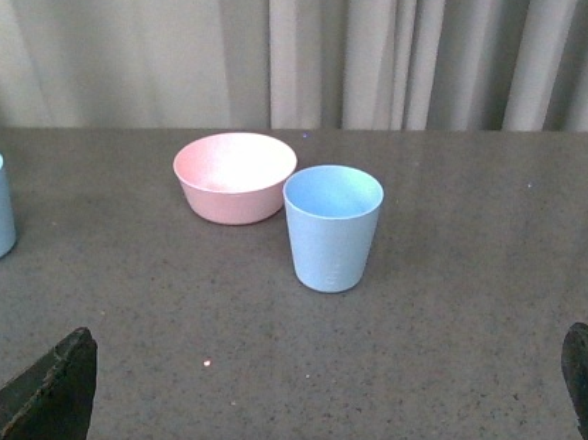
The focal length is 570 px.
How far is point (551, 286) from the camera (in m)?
0.468
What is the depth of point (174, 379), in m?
0.387
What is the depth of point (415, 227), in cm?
54.1
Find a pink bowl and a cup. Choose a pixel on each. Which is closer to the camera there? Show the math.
Pink bowl: pixel (231, 173), depth ≈ 61.1 cm
Cup: pixel (332, 201), depth ≈ 47.8 cm
Depths: 47.8 < 61.1
Closer: cup
